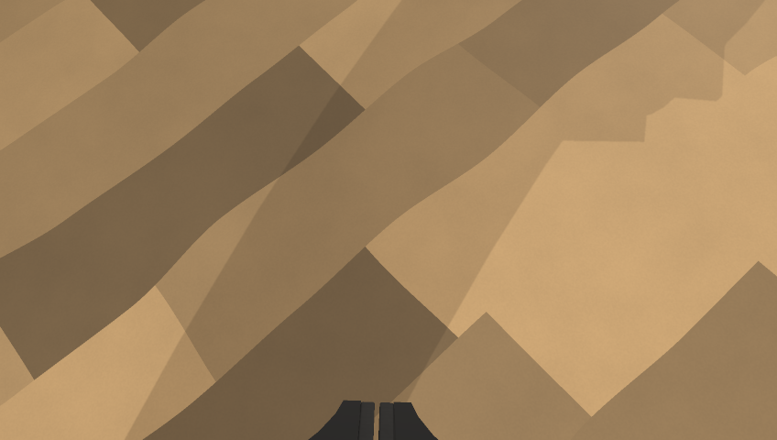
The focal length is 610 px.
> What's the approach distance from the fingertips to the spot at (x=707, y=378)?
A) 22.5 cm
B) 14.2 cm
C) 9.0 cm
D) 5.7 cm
C
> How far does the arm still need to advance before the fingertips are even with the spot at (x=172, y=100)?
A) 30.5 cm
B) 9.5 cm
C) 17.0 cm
C
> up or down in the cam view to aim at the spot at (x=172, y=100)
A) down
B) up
B
